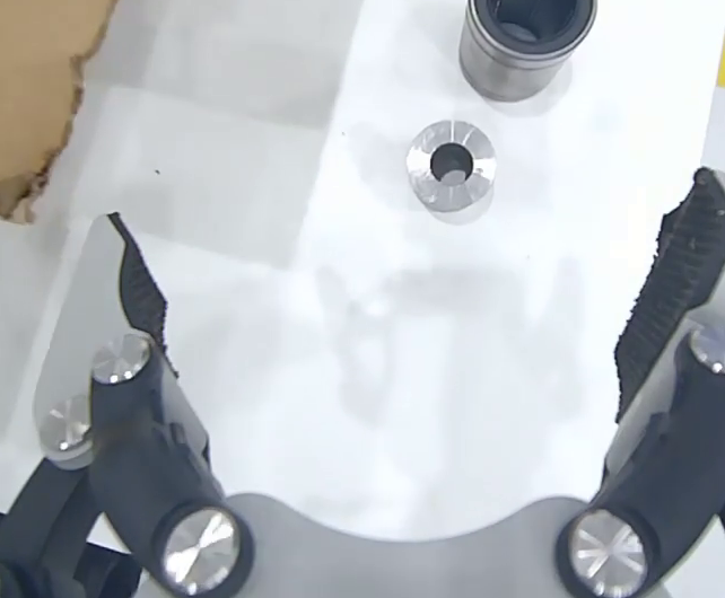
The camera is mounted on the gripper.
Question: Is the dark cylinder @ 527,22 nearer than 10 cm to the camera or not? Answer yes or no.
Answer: no

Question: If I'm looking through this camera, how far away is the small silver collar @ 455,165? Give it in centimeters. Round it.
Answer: 23

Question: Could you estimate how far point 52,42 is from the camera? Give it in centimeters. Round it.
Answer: 12

